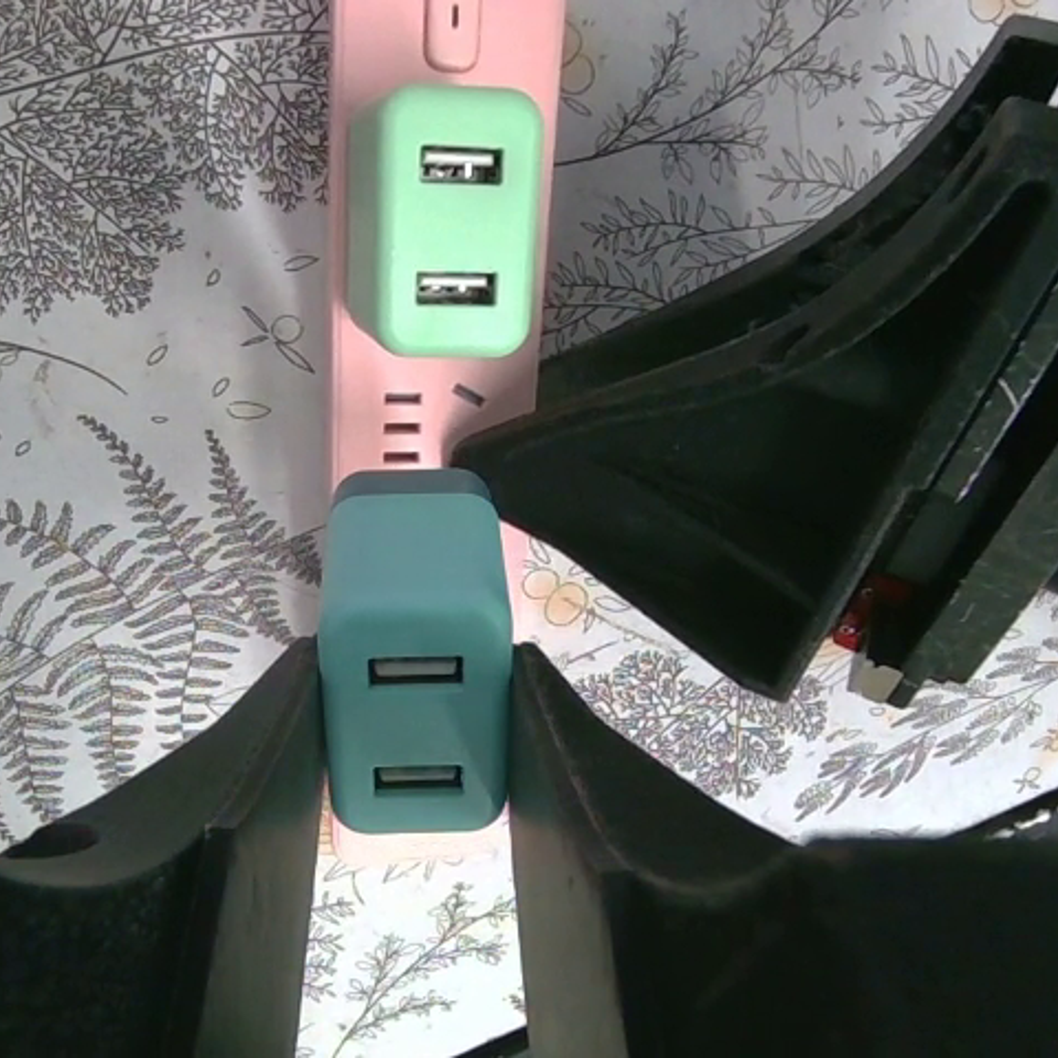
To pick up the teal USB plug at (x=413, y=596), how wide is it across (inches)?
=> 1.0in
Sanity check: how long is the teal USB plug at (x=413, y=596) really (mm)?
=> 53mm
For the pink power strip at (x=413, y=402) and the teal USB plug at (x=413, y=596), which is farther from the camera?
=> The pink power strip
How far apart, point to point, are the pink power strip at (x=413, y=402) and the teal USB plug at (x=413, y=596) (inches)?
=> 3.3in
